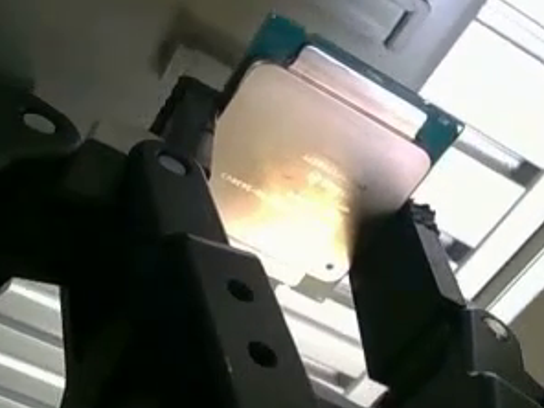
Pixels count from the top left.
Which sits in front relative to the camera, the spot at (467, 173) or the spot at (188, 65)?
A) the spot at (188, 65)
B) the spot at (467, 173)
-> A
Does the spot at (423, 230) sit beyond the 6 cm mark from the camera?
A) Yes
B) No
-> A
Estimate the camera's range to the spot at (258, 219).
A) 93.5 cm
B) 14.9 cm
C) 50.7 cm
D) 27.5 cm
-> B
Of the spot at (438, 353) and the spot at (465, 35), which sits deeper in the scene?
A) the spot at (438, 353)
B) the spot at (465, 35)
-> B
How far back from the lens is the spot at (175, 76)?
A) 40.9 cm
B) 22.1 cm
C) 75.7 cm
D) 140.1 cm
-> B
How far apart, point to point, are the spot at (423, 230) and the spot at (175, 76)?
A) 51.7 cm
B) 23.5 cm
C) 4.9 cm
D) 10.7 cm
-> D
